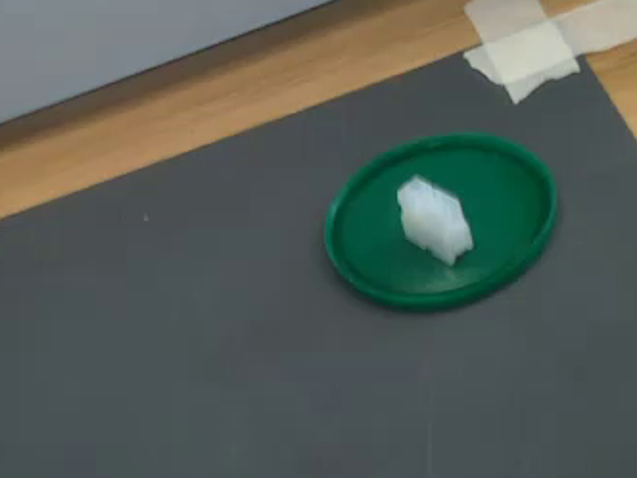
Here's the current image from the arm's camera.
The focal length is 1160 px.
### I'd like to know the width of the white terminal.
0.9 in or so.

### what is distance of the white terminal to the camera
Depth: 16.9 in.

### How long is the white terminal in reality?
It's about 1.4 in long.

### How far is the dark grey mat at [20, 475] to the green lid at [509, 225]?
My estimate is 8.0 in.

